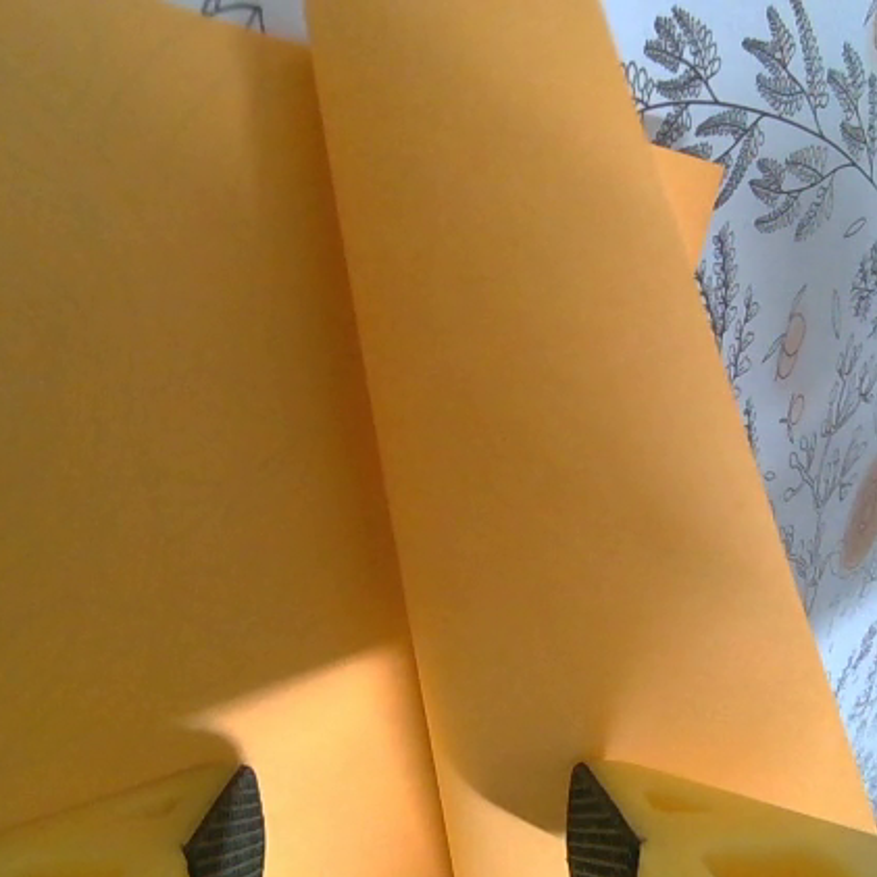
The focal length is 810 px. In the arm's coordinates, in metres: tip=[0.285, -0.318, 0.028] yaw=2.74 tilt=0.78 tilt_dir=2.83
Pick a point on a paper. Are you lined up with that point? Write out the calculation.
Paper: at (605, 615)
Going straight down, the gripper lands at: (338, 746)
Error right in the image ≈ 0.019 m
Error up in the image ≈ 0.021 m
Image right, in the arm's axes = (cos(yaw), sin(yaw)) = (cos(2.74), sin(2.74)) = (-0.920, 0.391)
Image up, in the arm's axes = (-sin(yaw), cos(yaw)) = (-0.391, -0.920)
Move = error right * image right + error up * image up = 0.019 * (-0.920, 0.391) + 0.021 * (-0.391, -0.920) = (-0.026, -0.012) m
Goal = tip + move = (0.285, -0.318) + (-0.026, -0.012) = (0.259, -0.330) m
Length of the move = sqrt((-0.026)^2 + (-0.012)^2) = 0.029 m
Lined up (within 0.02 m)? 0.029 >= 0.02, so no
